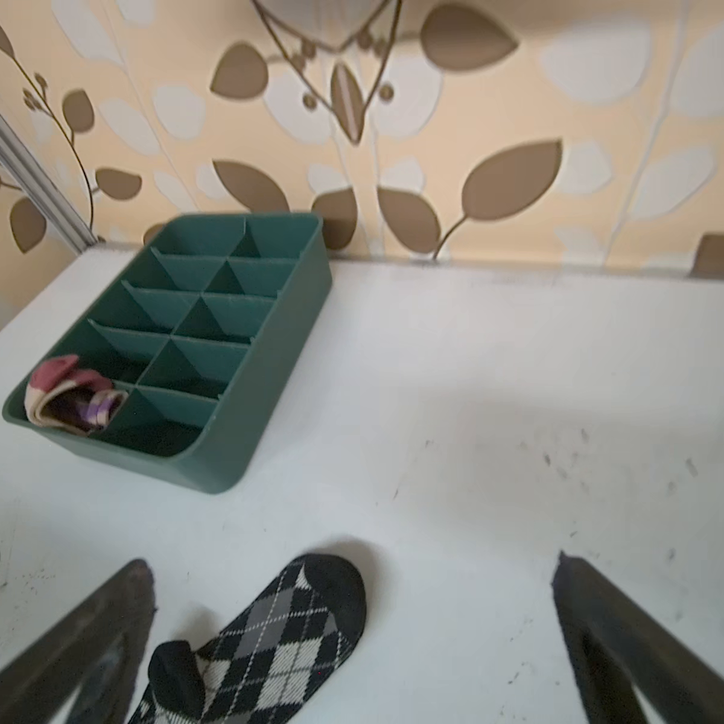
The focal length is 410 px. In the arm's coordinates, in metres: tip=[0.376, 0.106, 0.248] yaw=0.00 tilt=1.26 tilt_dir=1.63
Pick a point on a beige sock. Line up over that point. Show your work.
Beige sock: pixel (68, 394)
Where the gripper would land: (412, 710)
Gap right in the image ≈ -0.290 m
Gap up in the image ≈ 0.210 m
Image right, in the arm's axes = (cos(yaw), sin(yaw)) = (cos(0.00), sin(0.00)) = (1.000, 0.000)
Image up, in the arm's axes = (-sin(yaw), cos(yaw)) = (0.000, 1.000)
Move = gap right × image right + gap up × image up = -0.290 × (1.000, 0.000) + 0.210 × (0.000, 1.000) = (-0.290, 0.210) m
Goal = tip + move = (0.376, 0.106) + (-0.290, 0.210) = (0.086, 0.316) m
Length of the move = √((-0.290)² + 0.210²) = 0.358 m
Lined up to begin with (within 0.02 m)? 0.358 ≥ 0.02, so no
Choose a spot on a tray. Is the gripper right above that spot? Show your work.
Tray: pixel (268, 389)
Where the gripper would land: (412, 710)
Gap right in the image ≈ -0.114 m
Gap up in the image ≈ 0.227 m
Image right, in the arm's axes = (cos(yaw), sin(yaw)) = (cos(0.00), sin(0.00)) = (1.000, 0.000)
Image up, in the arm's axes = (-sin(yaw), cos(yaw)) = (0.000, 1.000)
Move = gap right × image right + gap up × image up = -0.114 × (1.000, 0.000) + 0.227 × (0.000, 1.000) = (-0.114, 0.227) m
Goal = tip + move = (0.376, 0.106) + (-0.114, 0.227) = (0.262, 0.333) m
Length of the move = √((-0.114)² + 0.227²) = 0.254 m
Lined up (within 0.02 m)? 0.254 ≥ 0.02, so no
